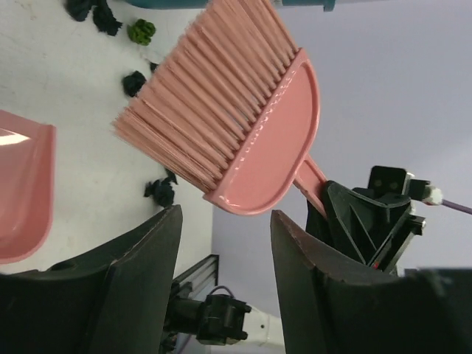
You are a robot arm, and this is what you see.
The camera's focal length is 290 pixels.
**Question:** Suppose the handle leans over sideways onto the pink dustpan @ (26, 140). Which side of the handle should be propped, right or left, camera's view?
**Answer:** Left

**Question:** To place a cup beside the pink dustpan on the side away from the handle, should it go left or right of the pink dustpan in the image?
**Answer:** Left

